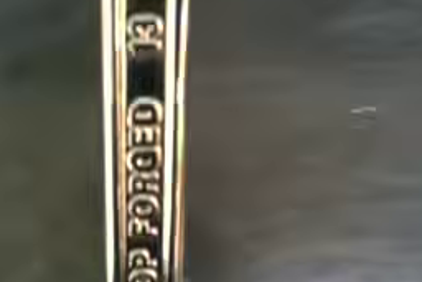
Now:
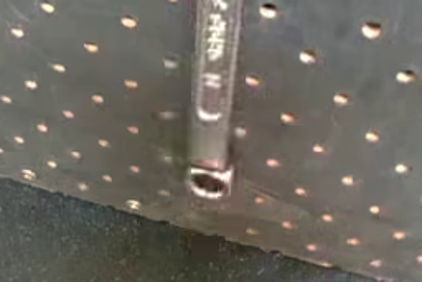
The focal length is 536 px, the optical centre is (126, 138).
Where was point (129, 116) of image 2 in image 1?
out of view
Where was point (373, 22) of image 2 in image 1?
out of view
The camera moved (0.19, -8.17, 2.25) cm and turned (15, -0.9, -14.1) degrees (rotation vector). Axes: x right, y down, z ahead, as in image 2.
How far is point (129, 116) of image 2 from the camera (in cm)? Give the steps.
Match in image 1: out of view, so can't triangulate
Estimated depth ≈ 19.6 cm
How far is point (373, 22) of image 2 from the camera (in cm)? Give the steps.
Match in image 1: out of view, so can't triangulate
Estimated depth ≈ 13.3 cm
